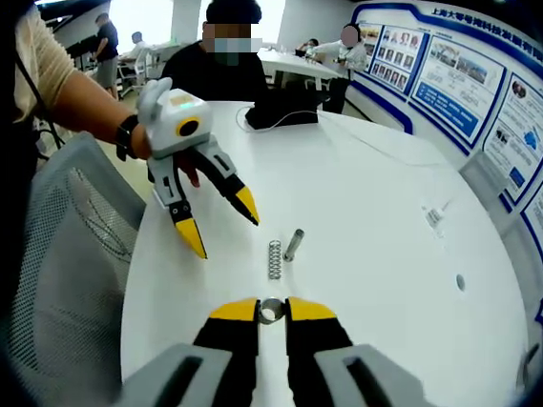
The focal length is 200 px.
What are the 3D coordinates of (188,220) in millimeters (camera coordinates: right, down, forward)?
(-89, 18, 202)

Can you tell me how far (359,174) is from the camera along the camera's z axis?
17.09 inches

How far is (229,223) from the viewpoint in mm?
290

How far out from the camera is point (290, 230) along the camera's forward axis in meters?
0.300

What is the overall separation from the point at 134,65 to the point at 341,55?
325.7 cm

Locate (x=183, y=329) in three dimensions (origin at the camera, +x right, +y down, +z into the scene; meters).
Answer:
(-0.099, 0.142, 0.179)

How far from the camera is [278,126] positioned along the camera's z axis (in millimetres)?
531

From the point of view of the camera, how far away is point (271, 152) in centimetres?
43.2

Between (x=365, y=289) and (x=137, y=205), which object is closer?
(x=365, y=289)

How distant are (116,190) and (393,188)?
0.559 m

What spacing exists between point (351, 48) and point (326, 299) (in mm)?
2559

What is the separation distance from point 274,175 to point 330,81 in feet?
7.120

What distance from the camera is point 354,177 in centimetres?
42.2

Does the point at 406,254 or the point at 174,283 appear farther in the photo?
the point at 406,254

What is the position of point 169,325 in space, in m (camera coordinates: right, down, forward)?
(-0.117, 0.139, 0.177)

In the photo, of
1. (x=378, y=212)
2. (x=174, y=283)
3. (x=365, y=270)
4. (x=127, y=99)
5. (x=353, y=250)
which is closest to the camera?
(x=174, y=283)

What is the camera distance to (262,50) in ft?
8.106

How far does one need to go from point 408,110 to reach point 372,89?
1005 millimetres

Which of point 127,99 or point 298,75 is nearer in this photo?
point 298,75

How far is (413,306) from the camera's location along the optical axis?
0.229 m

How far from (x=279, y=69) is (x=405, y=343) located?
7.188 ft

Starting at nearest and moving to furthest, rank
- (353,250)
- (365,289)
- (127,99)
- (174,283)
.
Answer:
(174,283) < (365,289) < (353,250) < (127,99)

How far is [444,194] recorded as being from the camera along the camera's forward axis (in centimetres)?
47.5
